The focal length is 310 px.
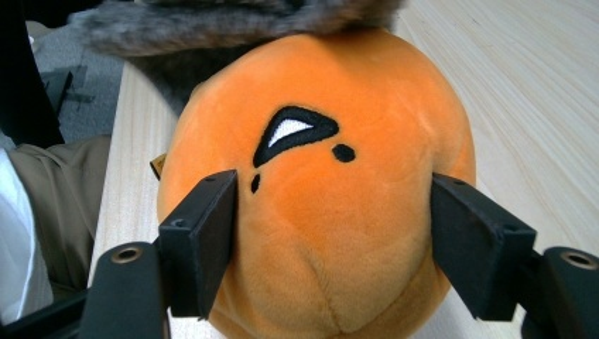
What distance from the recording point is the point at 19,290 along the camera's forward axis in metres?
0.212

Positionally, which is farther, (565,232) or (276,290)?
(565,232)

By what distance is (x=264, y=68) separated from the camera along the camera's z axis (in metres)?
0.093

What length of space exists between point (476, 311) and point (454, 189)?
0.029 meters

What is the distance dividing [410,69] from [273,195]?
0.195 ft

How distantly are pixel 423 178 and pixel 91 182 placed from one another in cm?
29.4

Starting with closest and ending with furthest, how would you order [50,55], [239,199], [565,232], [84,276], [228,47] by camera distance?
1. [239,199]
2. [228,47]
3. [565,232]
4. [84,276]
5. [50,55]

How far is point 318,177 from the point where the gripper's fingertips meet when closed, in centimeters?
3.4

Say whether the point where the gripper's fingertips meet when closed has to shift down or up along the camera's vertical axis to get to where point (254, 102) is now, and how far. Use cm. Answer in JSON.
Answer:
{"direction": "up", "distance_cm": 2.6}

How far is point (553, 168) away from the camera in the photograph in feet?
0.674

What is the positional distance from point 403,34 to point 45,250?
36.5 cm

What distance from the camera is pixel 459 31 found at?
30.8cm

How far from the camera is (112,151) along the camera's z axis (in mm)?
193

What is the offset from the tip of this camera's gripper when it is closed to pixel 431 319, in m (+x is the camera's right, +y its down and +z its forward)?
(0.053, 0.064, 0.031)

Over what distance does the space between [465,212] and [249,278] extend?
5.5 centimetres

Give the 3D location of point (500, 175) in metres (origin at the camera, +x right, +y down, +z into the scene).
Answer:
(0.131, 0.004, 0.199)

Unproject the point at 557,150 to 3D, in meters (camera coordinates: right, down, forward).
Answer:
(0.183, -0.013, 0.216)

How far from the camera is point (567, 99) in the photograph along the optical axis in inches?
9.91

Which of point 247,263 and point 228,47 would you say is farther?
point 228,47

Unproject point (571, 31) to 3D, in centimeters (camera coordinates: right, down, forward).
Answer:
(28.5, -14.5, 32.1)

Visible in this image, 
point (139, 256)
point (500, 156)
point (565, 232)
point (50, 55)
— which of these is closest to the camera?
point (139, 256)

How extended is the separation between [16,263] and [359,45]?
273mm

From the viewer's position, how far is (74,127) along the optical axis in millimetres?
1059

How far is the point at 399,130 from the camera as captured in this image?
8.6 cm

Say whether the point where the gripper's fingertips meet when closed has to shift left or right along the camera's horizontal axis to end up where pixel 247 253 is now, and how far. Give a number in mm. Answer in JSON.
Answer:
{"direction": "left", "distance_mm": 22}

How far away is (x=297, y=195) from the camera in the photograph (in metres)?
0.078

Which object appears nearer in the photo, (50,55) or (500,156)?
(500,156)
